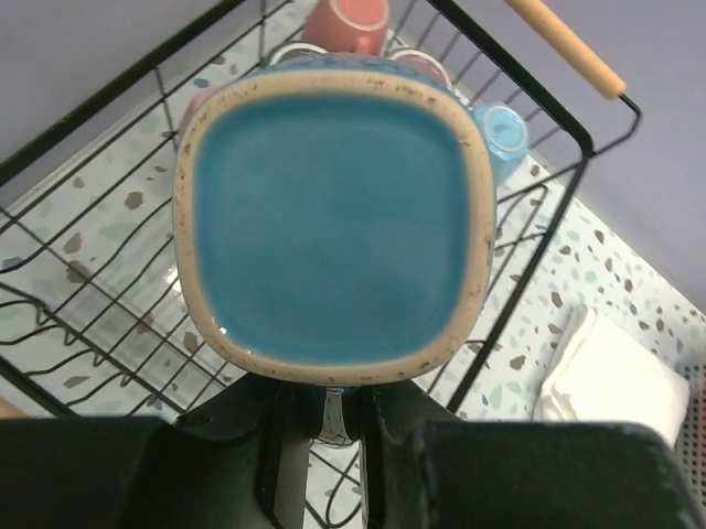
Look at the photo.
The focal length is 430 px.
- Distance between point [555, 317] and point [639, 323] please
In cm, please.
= 14.1
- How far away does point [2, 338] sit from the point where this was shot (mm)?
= 344
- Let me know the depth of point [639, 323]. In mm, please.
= 573
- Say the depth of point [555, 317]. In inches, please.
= 20.8
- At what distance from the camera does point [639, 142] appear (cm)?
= 50.5
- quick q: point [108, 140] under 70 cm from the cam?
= Yep
